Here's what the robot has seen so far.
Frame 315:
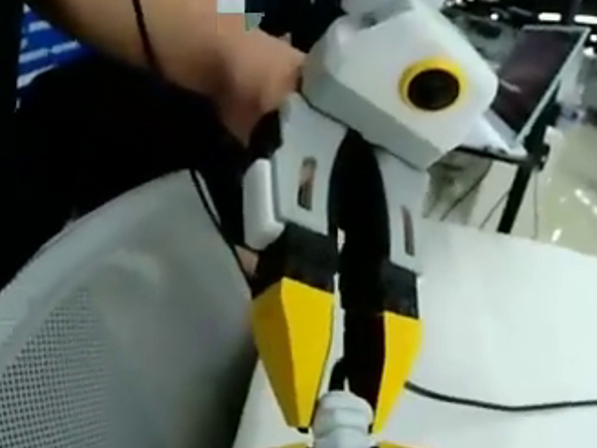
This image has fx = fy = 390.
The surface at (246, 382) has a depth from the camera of 343 millimetres.
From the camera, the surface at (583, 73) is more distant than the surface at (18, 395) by 4104 millimetres.
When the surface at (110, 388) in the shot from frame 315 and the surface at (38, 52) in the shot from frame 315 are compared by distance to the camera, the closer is the surface at (110, 388) in the shot from frame 315.
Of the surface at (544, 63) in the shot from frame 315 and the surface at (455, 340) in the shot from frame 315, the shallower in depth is the surface at (455, 340) in the shot from frame 315.
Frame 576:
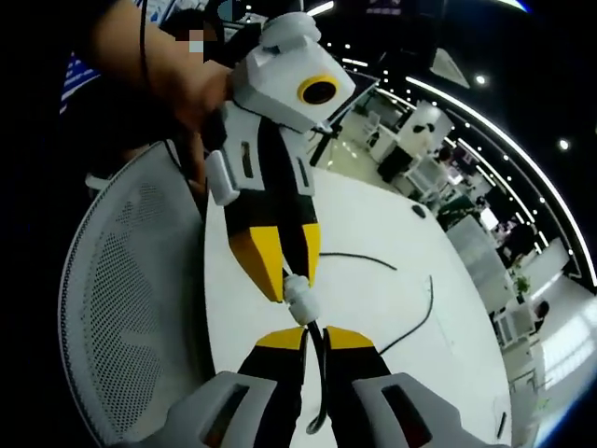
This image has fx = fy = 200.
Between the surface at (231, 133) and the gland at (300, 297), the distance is 105 millimetres.
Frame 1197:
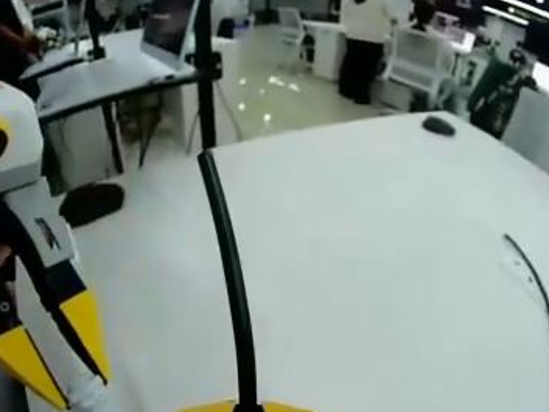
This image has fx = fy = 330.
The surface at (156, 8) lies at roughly 590 millimetres from the camera.
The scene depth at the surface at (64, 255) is 156 millimetres.
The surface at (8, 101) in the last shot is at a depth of 120 millimetres.
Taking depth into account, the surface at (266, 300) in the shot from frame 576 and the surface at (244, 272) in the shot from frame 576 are 59 millimetres apart.
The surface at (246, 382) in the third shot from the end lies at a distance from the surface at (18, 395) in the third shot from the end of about 217 millimetres.
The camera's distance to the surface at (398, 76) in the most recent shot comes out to 2718 millimetres.
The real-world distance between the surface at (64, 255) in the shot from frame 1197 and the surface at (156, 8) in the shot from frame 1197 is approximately 646 millimetres.
